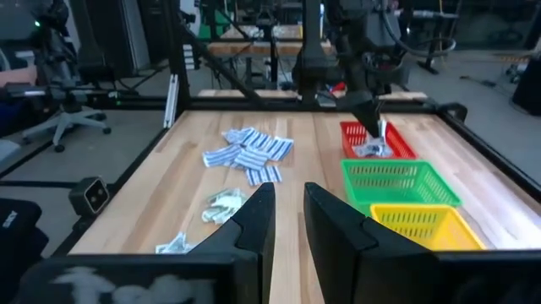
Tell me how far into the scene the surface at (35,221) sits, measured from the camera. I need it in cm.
About 78.6cm.
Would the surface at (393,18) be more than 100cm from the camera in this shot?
No.
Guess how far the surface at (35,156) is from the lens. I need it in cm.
About 212.8cm.
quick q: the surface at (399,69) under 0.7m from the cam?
Yes.
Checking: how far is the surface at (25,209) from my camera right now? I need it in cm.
About 79.4cm.
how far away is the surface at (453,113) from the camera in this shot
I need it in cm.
About 74.0cm.
